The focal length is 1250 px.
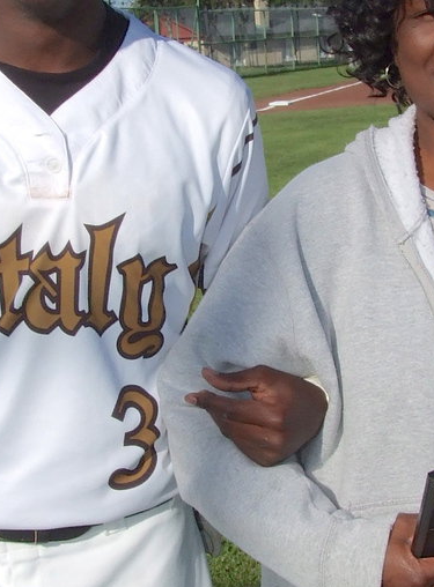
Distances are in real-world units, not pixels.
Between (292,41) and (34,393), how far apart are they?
159ft

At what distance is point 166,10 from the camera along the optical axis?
38.2 m

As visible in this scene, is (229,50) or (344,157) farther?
(229,50)

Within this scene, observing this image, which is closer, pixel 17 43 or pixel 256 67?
pixel 17 43

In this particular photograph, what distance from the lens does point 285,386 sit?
5.66 ft

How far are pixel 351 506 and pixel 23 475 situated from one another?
19.3 inches

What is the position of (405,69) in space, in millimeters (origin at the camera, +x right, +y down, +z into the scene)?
(300, -354, 2001)

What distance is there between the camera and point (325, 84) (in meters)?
36.7

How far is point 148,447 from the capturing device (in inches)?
76.1

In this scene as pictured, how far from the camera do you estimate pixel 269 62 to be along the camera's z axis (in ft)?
155

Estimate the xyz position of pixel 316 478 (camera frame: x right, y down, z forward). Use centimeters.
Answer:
(15, 27, 182)

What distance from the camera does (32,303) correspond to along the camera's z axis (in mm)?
1873

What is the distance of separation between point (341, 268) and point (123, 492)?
481 millimetres

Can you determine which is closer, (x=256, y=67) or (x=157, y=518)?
(x=157, y=518)

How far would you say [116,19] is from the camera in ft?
6.99

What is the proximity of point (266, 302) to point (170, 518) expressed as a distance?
416 millimetres

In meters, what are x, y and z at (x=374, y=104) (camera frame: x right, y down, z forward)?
(3.20, -3.83, 25.57)

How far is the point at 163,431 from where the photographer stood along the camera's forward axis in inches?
76.6

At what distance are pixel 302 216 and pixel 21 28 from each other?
54 centimetres

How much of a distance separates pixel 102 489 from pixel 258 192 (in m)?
0.58

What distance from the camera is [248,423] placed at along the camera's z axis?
5.67 feet
